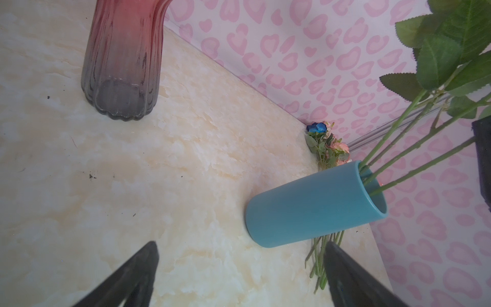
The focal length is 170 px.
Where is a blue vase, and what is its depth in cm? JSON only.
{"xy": [313, 204], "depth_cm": 24.1}
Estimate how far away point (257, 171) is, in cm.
43.1
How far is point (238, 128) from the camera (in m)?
0.460
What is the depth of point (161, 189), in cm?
27.8
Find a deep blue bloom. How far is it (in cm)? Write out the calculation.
Location: (316, 127)
Edge pixels: (306, 127), (326, 127)
Size in the image = 326 - 306 = 20 px
Real size ≈ 7.5 cm
Depth = focal length × real size / size in the image = 170 × 7.5 / 20 = 63.8 cm
